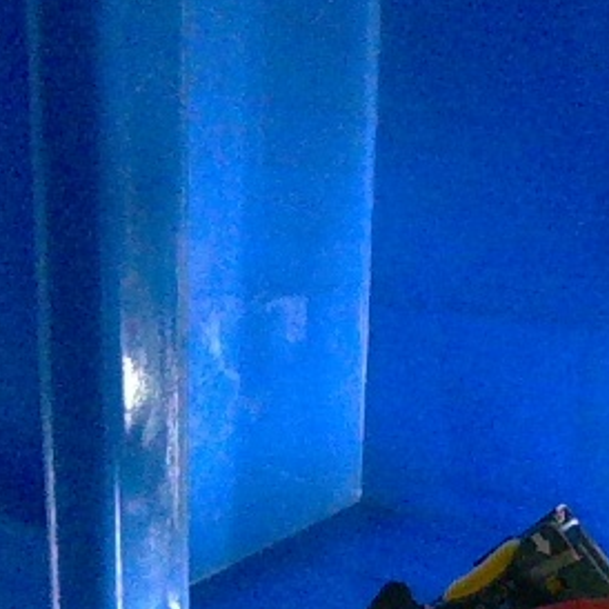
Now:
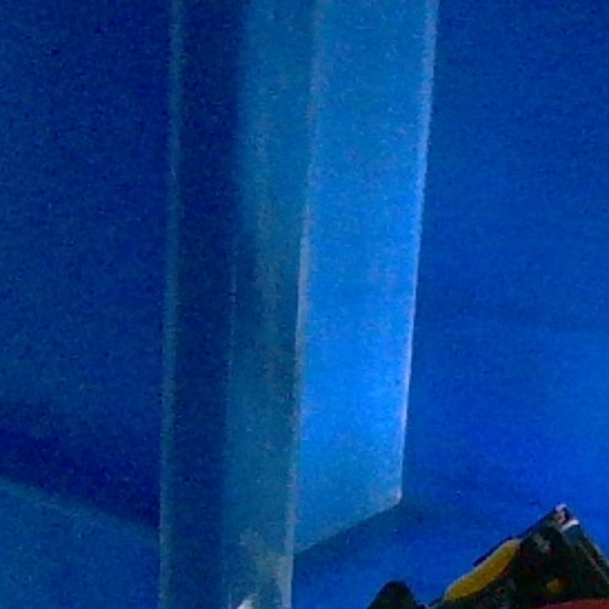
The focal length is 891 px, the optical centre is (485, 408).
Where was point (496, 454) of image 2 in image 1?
[456, 448]
